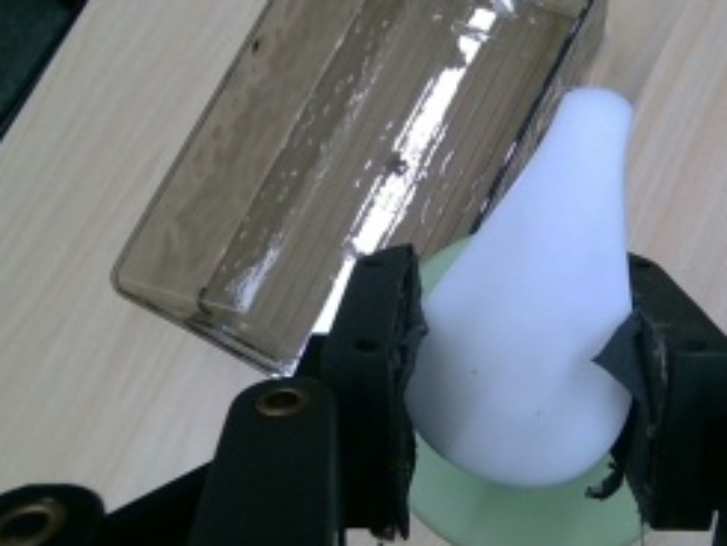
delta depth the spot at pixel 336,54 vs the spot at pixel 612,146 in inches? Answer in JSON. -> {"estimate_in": 12.1}
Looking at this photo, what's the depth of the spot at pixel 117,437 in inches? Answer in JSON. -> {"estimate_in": 15.8}
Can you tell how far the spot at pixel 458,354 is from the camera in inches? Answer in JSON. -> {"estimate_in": 3.9}
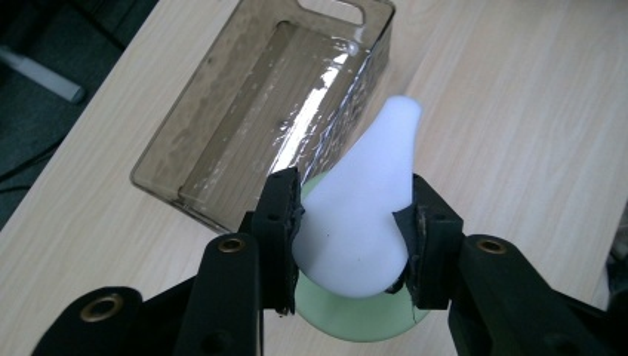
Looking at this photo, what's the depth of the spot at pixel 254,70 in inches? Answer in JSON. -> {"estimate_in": 15.5}
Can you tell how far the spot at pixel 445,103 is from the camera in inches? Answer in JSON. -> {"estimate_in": 13.5}
